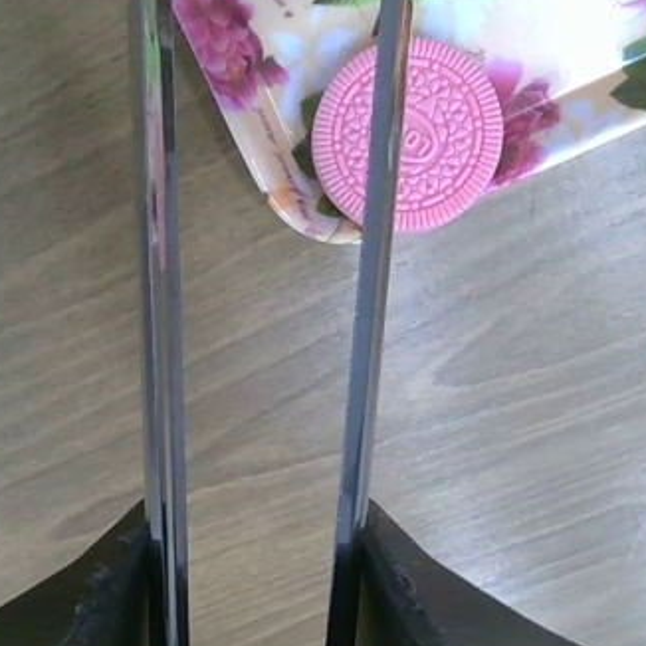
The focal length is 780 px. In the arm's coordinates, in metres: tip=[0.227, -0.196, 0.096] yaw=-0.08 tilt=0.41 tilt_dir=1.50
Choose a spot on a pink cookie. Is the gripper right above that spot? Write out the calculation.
Pink cookie: at (452, 123)
Where the gripper would land: (257, 347)
Gap right in the picture ~ 0.046 m
Gap up in the picture ~ 0.064 m
Picture right, in the arm's axes = (cos(yaw), sin(yaw)) = (cos(-0.08), sin(-0.08)) = (0.997, -0.080)
Picture up, in the arm's axes = (-sin(yaw), cos(yaw)) = (0.080, 0.997)
Move = gap right * picture right + gap up * picture up = 0.046 * (0.997, -0.080) + 0.064 * (0.080, 0.997) = (0.051, 0.060) m
Target = tip + move = (0.227, -0.196) + (0.051, 0.060) = (0.278, -0.136) m
Length of the move = sqrt(0.051**2 + 0.060**2) = 0.079 m
Lined up (within 0.02 m)? 0.079 >= 0.02, so no
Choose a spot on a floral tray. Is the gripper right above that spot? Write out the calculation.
Floral tray: at (599, 38)
Where the gripper would land: (257, 347)
Gap right in the picture ~ 0.083 m
Gap up in the picture ~ 0.082 m
Picture right, in the arm's axes = (cos(yaw), sin(yaw)) = (cos(-0.08), sin(-0.08)) = (0.997, -0.080)
Picture up, in the arm's axes = (-sin(yaw), cos(yaw)) = (0.080, 0.997)
Move = gap right * picture right + gap up * picture up = 0.083 * (0.997, -0.080) + 0.082 * (0.080, 0.997) = (0.089, 0.075) m
Target = tip + move = (0.227, -0.196) + (0.089, 0.075) = (0.316, -0.121) m
Length of the move = sqrt(0.089**2 + 0.075**2) = 0.116 m
Lined up (within 0.02 m)? 0.116 >= 0.02, so no
